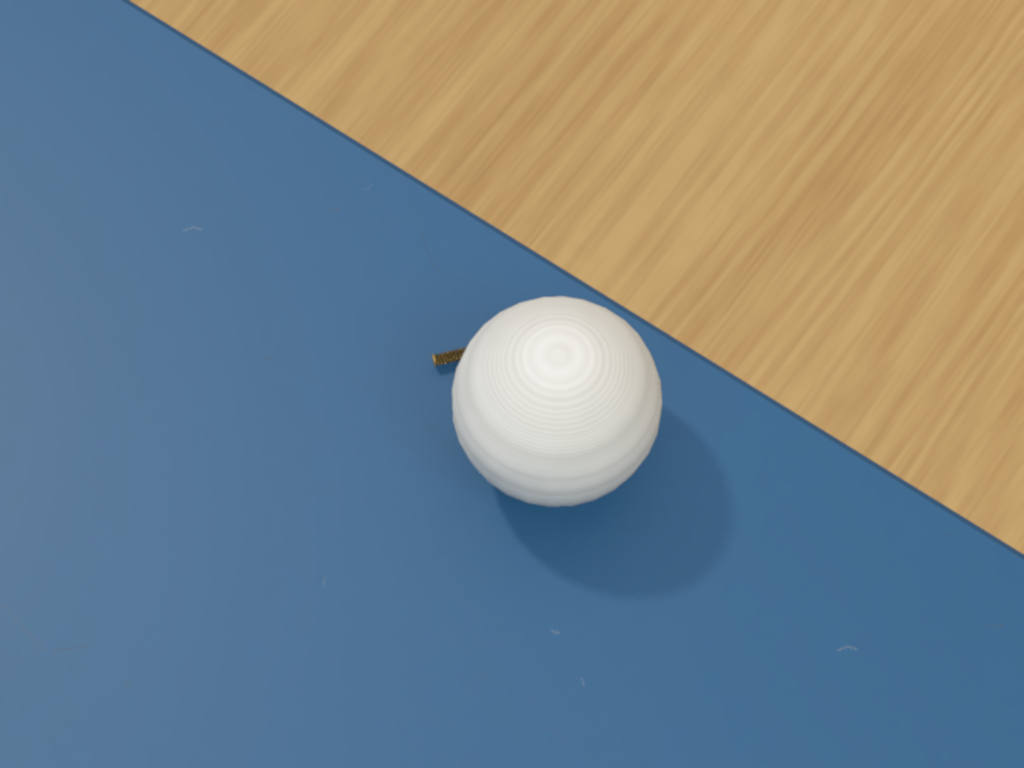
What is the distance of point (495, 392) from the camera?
55.4cm

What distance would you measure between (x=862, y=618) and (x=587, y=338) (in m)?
0.084

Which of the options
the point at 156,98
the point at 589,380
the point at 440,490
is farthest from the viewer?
the point at 156,98

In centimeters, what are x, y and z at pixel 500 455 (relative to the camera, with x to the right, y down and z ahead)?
(-0.2, 1.4, 55.7)

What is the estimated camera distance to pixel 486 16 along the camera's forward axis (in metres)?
1.629

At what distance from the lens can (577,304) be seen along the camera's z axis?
0.564 meters

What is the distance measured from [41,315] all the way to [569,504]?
0.418 feet

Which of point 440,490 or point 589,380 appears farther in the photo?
point 440,490

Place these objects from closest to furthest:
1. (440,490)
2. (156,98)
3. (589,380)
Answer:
1. (589,380)
2. (440,490)
3. (156,98)

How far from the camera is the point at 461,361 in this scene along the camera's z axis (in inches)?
22.34

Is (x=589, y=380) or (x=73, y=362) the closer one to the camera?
(x=589, y=380)

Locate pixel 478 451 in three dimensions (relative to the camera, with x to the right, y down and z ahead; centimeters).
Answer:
(-0.7, 1.4, 56.2)

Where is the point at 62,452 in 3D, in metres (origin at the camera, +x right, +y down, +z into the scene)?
(-0.096, 0.015, 0.591)

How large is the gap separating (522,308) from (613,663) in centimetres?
7.6

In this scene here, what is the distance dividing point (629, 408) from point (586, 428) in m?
0.011

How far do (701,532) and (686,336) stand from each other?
95.7cm

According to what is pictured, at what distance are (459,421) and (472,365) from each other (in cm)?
1.2

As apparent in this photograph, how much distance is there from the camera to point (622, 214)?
1570 mm

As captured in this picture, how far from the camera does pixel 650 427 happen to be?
563 millimetres

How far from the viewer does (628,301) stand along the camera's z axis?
1.546 metres

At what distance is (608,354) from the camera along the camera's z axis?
1.821 feet

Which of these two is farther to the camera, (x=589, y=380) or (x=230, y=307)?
(x=230, y=307)

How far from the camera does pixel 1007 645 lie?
572mm
